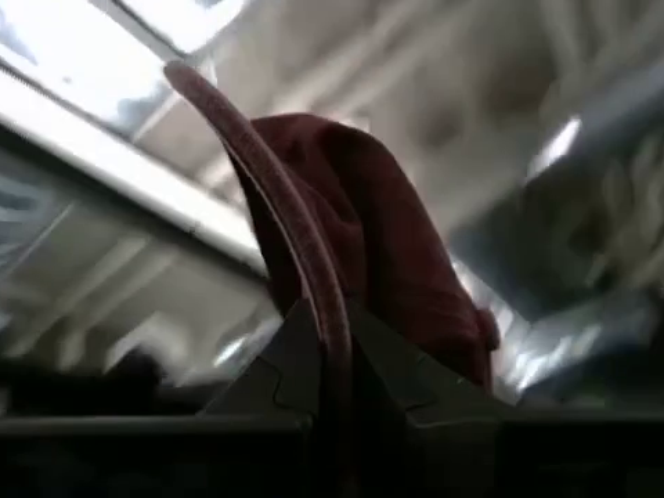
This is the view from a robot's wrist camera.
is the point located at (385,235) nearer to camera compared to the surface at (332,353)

No.

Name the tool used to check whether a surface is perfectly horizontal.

A spirit level

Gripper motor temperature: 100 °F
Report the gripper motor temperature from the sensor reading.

The gripper motor temperature is 100 °F.

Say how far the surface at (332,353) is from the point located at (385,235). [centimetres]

7.6cm.

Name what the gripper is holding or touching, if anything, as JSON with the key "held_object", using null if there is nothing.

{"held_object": "dark red cap"}

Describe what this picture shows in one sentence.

A dark red cap is held up by a dark gripper, with a blurry indoor space and bright lights or windows in the background.

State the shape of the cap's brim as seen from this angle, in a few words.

A thin, curved strip

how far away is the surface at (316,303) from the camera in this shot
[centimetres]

8.7cm.

